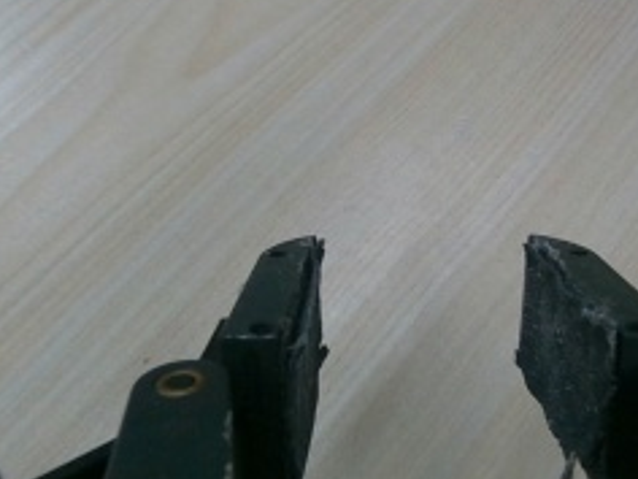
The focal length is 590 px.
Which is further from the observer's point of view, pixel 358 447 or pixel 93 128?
pixel 93 128

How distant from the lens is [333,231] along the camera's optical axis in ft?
0.535

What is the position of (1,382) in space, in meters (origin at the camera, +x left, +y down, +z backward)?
(0.080, 0.036, -0.156)

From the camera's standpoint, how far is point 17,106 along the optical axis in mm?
192

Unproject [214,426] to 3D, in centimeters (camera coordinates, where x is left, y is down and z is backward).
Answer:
(1.1, 2.0, -6.4)

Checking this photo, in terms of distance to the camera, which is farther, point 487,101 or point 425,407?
point 487,101

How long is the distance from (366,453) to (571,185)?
3.65 inches

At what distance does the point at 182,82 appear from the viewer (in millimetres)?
190

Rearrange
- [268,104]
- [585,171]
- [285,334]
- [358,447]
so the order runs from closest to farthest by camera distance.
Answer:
[285,334], [358,447], [585,171], [268,104]

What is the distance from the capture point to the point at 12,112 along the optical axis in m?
0.192

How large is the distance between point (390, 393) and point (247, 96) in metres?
0.100

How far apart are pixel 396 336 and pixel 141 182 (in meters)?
0.086

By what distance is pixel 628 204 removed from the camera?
0.516 feet

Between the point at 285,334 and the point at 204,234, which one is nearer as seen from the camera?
the point at 285,334

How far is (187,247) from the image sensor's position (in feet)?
0.544

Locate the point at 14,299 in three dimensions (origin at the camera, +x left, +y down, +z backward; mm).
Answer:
(81, 16, -165)

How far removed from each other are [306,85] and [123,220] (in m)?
0.068

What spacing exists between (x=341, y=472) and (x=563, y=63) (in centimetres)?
13.7

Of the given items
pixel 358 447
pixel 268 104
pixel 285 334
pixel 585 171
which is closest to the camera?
pixel 285 334

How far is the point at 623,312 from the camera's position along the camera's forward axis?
0.071 metres

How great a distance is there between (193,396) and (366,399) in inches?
3.25

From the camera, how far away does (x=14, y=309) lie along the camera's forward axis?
6.46 inches

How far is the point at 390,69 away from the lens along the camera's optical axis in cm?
18.4
